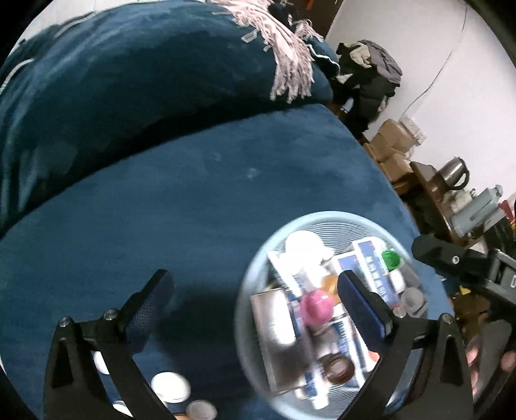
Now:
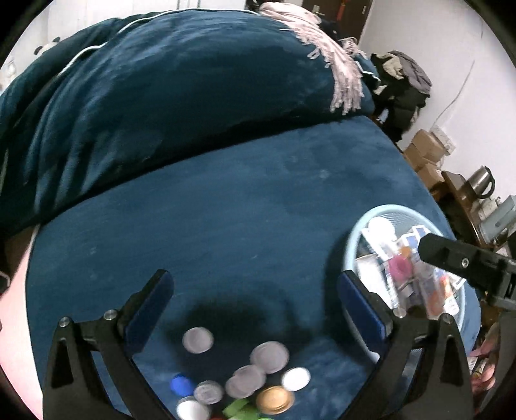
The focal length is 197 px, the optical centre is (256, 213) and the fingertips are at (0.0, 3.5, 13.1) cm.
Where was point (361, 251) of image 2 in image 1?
[272, 276]
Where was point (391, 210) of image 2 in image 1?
[325, 219]
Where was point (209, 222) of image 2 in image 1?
[121, 235]
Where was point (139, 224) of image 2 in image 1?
[60, 241]
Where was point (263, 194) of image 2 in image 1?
[174, 200]
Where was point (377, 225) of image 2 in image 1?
[298, 244]
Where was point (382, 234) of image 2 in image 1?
[307, 255]
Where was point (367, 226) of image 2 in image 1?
[282, 245]
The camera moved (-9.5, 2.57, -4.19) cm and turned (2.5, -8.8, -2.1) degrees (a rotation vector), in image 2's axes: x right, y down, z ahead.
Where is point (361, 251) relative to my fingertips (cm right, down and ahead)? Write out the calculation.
Same point in image 1: (272, 276)
Lens distortion: too large to triangulate
Depth ≈ 22.1 cm
Right of the camera ≈ 13.3 cm
Down from the camera ≈ 4.7 cm
From the fingertips = (right, down, depth) - fingertips = (13.3, 4.7, 22.1) - (0.0, 3.5, 13.1) = (13.3, 1.2, 9.0) cm
Is that point where the fingertips would close? no
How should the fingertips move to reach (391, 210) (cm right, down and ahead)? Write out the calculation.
Same point in image 1: (325, 219)
Lens distortion: too large to triangulate
Depth ≈ 26.6 cm
Right of the camera ≈ 22.0 cm
Down from the camera ≈ -0.5 cm
From the fingertips = (right, down, depth) - fingertips = (22.0, -0.5, 26.6) - (0.0, 3.5, 13.1) = (22.0, -4.0, 13.5) cm
Is that point where the fingertips would close? no
